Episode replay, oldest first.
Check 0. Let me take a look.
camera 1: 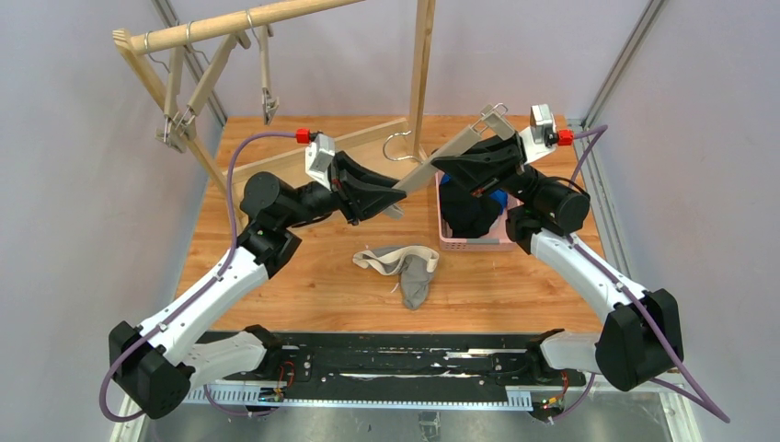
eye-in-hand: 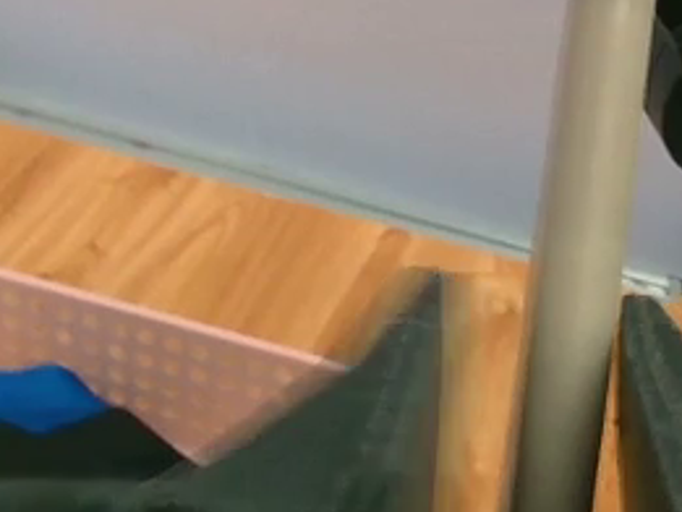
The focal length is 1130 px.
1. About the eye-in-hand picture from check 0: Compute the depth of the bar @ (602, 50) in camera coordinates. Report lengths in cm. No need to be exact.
The camera is 13 cm from the bar @ (602, 50).
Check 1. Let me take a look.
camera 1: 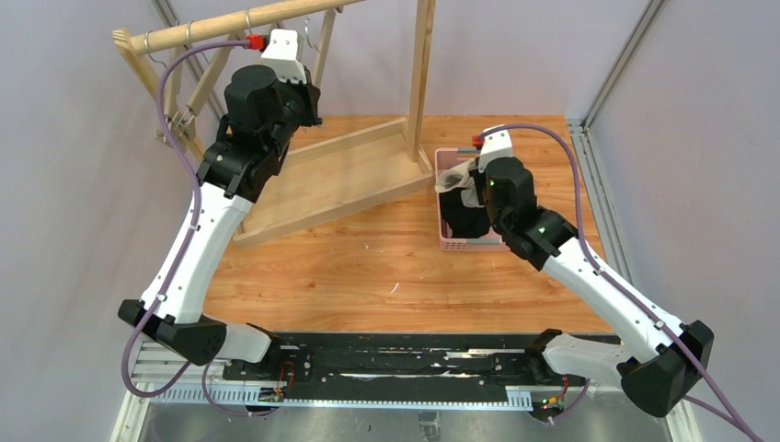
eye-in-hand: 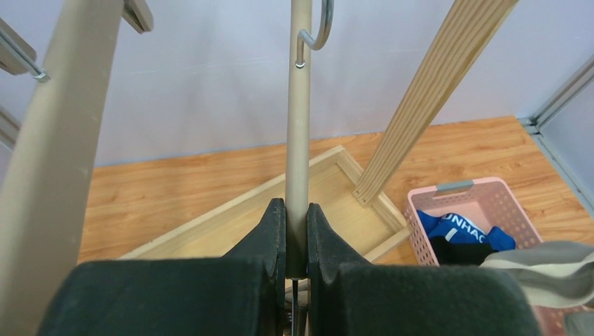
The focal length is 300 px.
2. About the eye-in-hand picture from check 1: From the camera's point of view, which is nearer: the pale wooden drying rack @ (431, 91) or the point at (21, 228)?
The point at (21, 228) is closer to the camera.
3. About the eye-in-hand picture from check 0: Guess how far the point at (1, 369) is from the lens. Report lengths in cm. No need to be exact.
65 cm, roughly.
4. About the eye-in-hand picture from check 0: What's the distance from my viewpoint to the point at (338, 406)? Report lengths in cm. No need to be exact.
The depth is 10 cm.
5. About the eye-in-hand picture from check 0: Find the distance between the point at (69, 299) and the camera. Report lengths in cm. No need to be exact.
Around 61 cm.
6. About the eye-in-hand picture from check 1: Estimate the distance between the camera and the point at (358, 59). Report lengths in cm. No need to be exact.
I'd say 56 cm.
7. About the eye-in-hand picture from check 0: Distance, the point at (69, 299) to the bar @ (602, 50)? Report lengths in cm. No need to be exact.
The distance is about 51 cm.
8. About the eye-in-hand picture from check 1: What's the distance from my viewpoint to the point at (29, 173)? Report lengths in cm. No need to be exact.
Depth: 11 cm.
